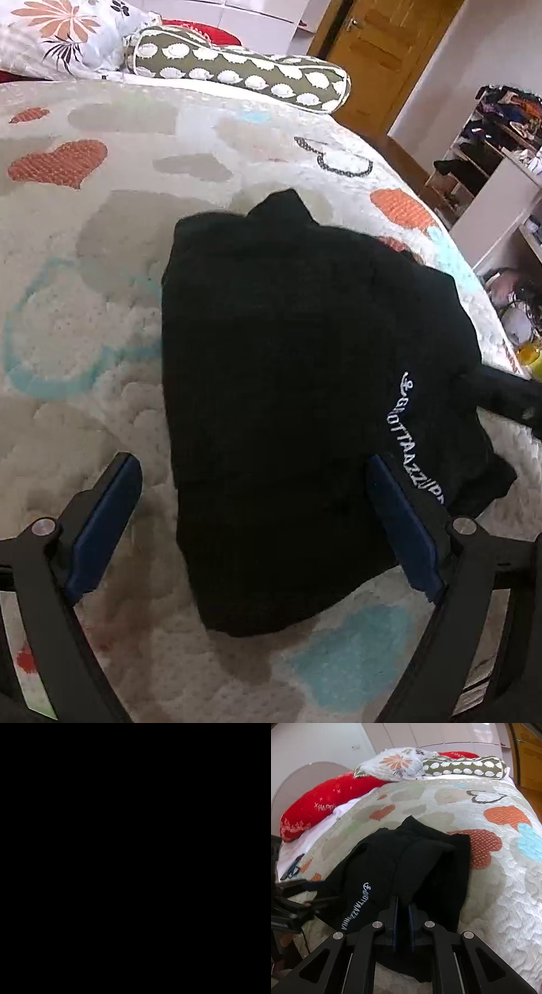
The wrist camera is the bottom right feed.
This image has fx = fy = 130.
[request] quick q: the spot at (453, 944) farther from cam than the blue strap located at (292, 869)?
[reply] no
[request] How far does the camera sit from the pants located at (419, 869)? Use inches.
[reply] about 5.1 inches
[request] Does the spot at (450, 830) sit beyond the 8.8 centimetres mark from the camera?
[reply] yes
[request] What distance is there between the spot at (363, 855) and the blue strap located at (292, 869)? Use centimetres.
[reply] about 43.7 centimetres
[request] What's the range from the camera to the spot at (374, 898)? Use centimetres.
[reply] about 13.4 centimetres
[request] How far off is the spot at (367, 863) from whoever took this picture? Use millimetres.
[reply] about 161 millimetres
